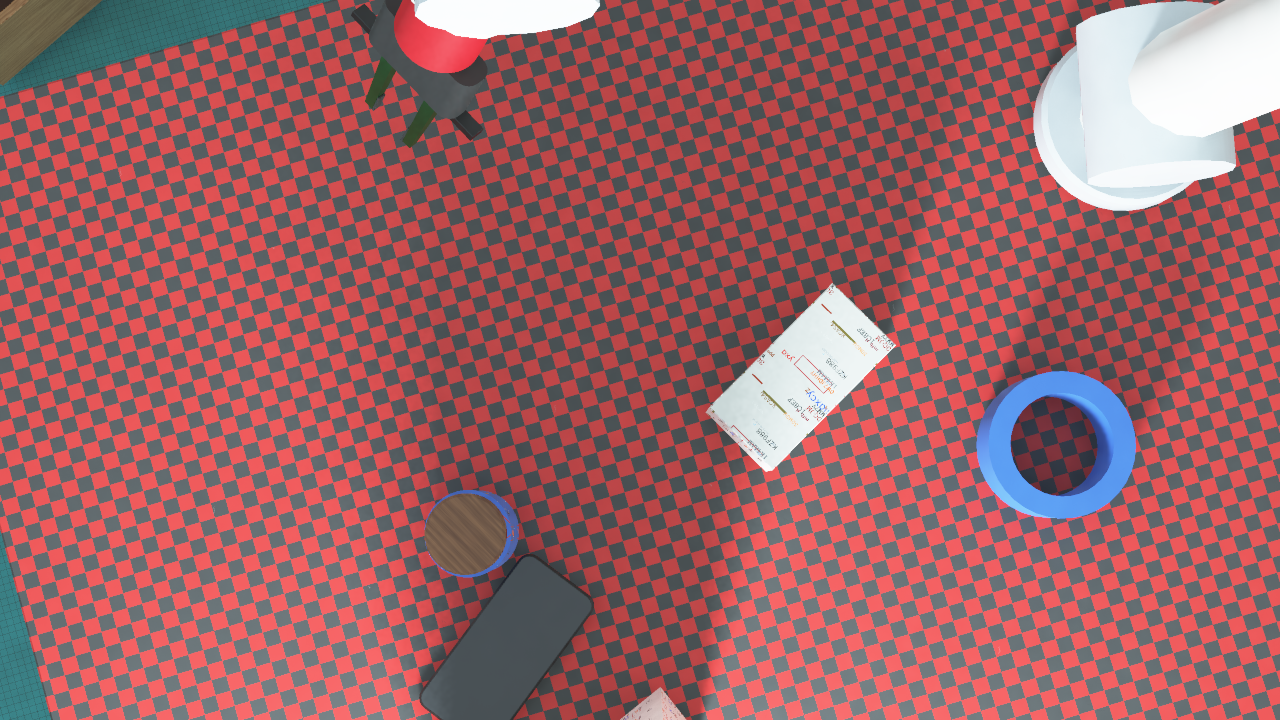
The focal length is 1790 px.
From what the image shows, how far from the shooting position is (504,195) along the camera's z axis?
137.7cm

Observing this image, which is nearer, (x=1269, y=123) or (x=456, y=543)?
(x=456, y=543)

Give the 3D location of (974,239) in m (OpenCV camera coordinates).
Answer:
(0.257, -0.093, 1.373)

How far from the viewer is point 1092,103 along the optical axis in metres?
1.272

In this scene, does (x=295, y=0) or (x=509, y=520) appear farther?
(x=295, y=0)

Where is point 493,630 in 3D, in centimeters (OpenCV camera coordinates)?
(-11.0, 20.3, 134.3)

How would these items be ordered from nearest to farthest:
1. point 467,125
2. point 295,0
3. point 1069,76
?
1. point 467,125
2. point 1069,76
3. point 295,0

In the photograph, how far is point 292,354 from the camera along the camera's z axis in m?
1.368

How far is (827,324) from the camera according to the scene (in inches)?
50.89

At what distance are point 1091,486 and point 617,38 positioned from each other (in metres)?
0.495

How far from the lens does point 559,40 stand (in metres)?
1.386

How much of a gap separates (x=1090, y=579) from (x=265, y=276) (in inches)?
26.37

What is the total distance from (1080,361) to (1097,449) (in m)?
0.068

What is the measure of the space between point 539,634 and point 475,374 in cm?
20.3

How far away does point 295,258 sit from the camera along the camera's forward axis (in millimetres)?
1373

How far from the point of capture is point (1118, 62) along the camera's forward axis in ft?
4.102

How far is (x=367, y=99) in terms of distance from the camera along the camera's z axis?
1214 millimetres
